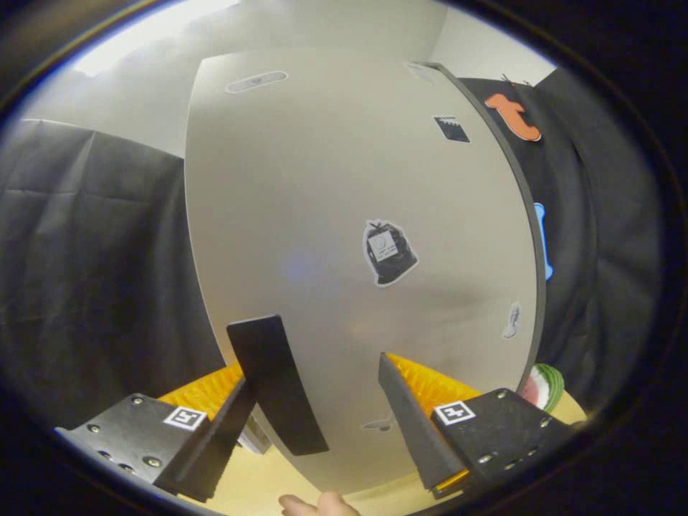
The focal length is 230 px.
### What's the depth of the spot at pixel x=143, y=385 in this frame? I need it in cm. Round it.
approx. 39 cm

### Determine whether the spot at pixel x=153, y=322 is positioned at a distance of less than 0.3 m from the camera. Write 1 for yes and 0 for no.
0

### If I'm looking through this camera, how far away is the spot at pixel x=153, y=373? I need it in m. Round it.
approx. 0.44 m

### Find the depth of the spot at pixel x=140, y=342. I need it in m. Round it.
approx. 0.45 m

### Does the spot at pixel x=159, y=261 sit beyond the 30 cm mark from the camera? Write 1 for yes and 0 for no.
1

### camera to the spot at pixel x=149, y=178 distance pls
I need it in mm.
approx. 647 mm

